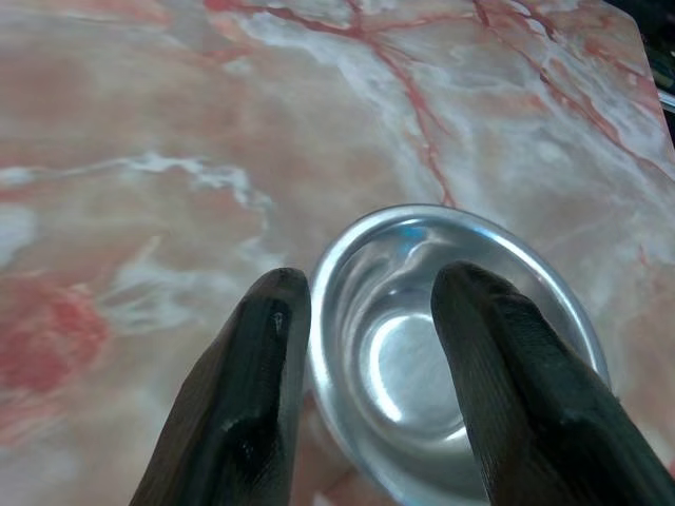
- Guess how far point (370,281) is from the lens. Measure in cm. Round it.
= 20
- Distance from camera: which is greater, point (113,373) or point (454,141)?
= point (454,141)
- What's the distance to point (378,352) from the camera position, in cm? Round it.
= 19
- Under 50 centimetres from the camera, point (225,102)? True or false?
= true
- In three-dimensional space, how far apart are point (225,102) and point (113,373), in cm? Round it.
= 17
